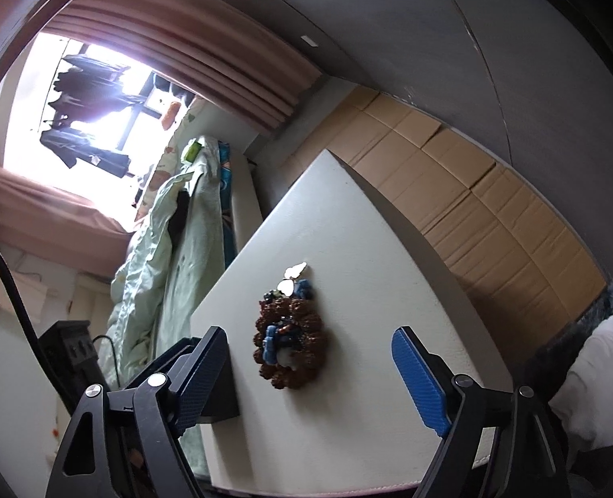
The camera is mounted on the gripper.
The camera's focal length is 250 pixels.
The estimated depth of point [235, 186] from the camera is 114.4 cm.
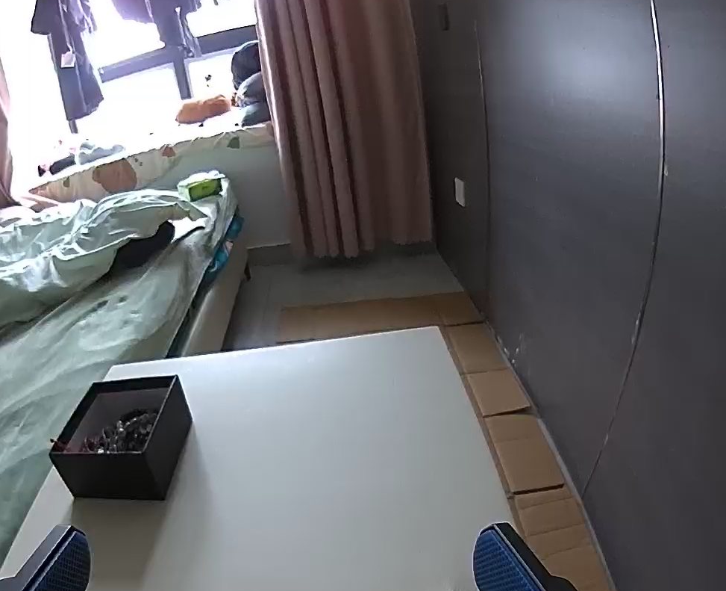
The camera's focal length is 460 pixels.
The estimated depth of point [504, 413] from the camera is 104.9 cm.
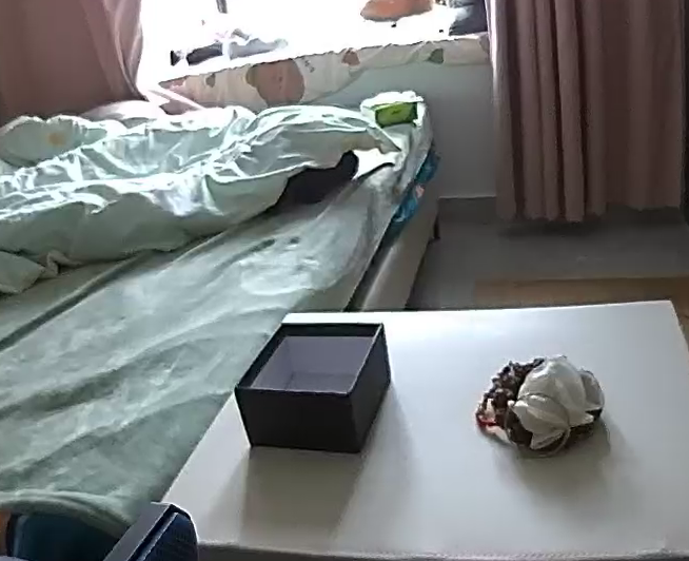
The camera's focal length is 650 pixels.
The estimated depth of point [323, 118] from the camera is 126.6 cm.
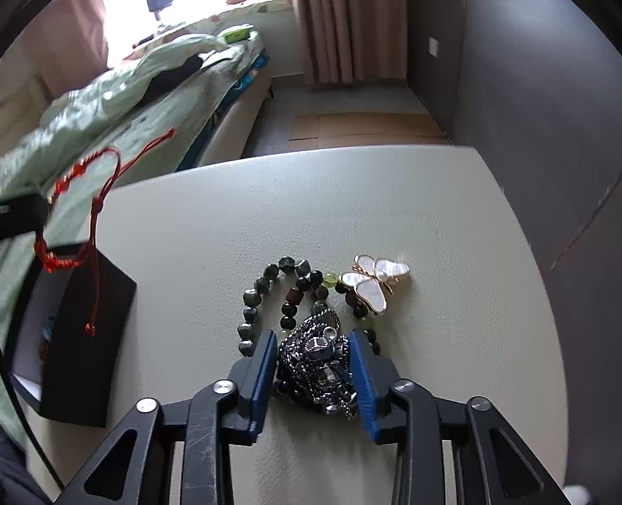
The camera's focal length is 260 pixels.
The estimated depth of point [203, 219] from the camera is 19.2 cm.
